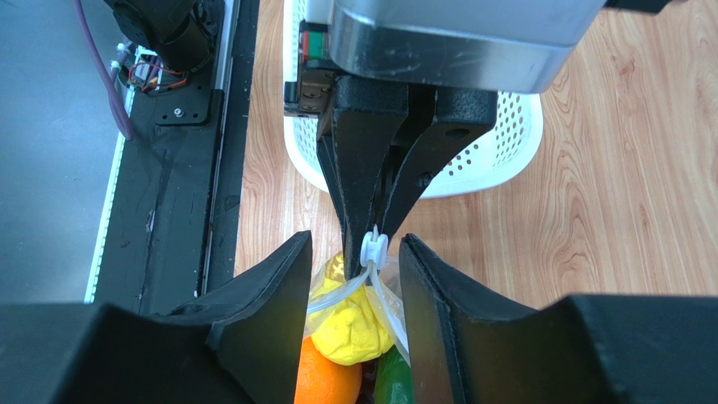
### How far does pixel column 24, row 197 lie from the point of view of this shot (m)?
Approx. 0.445 meters

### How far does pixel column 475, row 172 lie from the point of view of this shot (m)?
Approx. 0.397 meters

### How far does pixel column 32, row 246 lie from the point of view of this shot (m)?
Approx. 0.425 meters

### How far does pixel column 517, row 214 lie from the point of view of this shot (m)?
Approx. 0.393 meters

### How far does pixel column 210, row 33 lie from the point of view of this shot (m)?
Approx. 0.474 meters

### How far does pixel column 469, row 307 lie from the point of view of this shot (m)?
Approx. 0.075 meters

